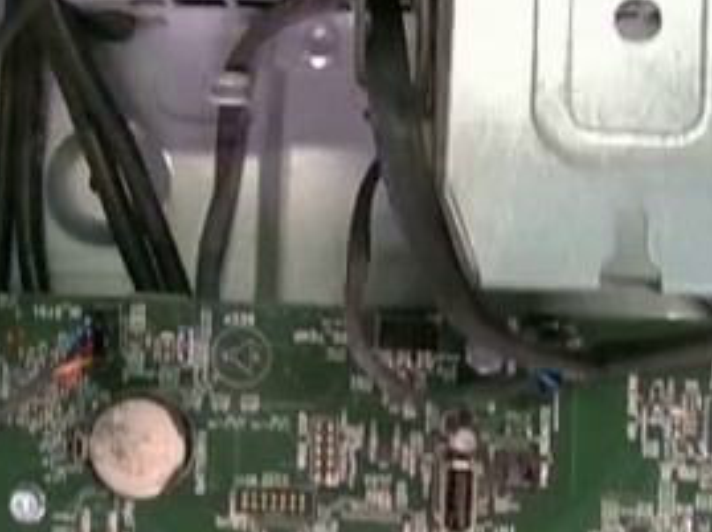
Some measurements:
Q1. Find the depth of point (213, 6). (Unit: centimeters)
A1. approx. 22.1 cm

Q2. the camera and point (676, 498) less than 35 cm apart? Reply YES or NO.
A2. YES

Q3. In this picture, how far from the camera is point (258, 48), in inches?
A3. approx. 8.9 in

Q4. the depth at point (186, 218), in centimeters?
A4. approx. 23.4 cm

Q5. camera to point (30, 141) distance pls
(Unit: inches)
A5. approx. 9.2 in

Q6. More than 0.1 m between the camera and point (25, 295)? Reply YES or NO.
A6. YES

